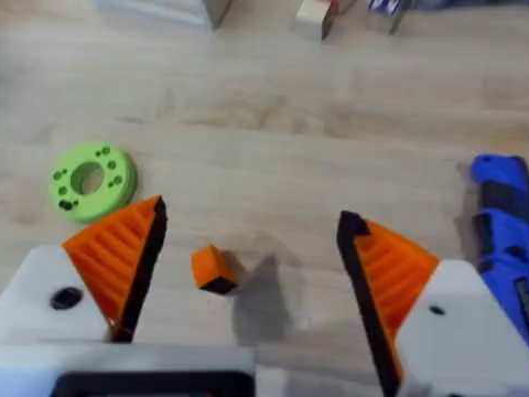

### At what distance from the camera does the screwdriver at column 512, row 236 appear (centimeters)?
32.8

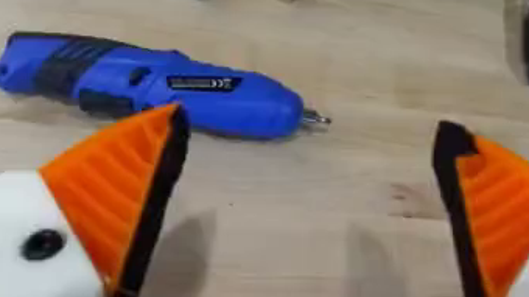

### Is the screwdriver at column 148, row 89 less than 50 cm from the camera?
Yes.

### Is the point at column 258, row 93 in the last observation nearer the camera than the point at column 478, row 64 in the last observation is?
Yes.

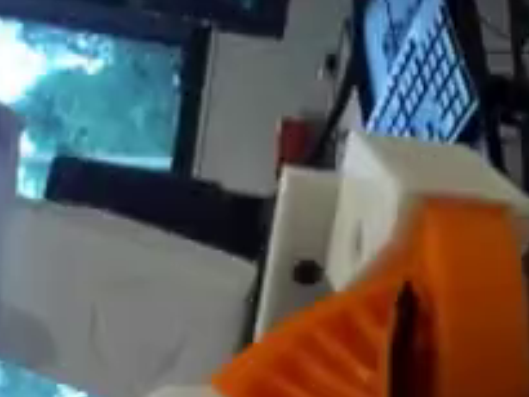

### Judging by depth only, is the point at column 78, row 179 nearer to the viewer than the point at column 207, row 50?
Yes.

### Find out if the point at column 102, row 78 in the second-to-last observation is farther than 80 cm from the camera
No.

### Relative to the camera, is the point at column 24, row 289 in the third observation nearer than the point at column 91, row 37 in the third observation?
Yes.

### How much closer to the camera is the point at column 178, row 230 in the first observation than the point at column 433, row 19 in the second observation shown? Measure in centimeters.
9.8

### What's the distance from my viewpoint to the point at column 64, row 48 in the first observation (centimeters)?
49.3

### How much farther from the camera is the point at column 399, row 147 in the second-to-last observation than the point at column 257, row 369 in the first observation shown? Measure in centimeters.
9.4

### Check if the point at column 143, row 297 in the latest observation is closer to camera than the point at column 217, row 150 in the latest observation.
Yes.

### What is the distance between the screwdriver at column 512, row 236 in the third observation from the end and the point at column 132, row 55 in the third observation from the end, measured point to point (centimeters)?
43.5

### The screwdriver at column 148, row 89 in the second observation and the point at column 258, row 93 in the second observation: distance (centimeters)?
7.3

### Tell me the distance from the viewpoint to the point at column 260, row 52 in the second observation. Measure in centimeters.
44.9

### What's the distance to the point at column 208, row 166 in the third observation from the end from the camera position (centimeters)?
41.7

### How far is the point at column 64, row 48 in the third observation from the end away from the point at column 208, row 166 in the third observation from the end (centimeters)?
26.1

